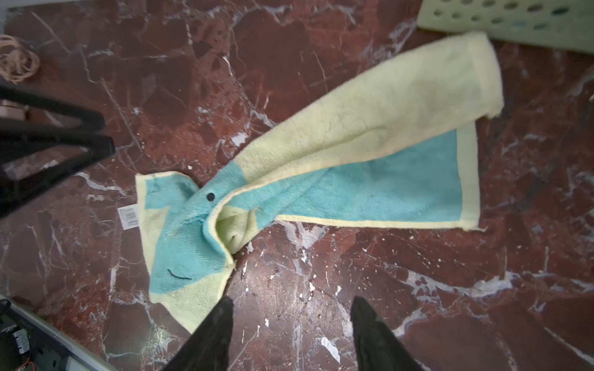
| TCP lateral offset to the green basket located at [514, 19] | right by 7.4 in |
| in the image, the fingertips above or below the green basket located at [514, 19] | below |
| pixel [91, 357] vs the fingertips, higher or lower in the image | lower |
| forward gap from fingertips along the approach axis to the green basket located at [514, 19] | 5.8 in |
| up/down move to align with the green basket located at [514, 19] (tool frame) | up by 4.9 in |
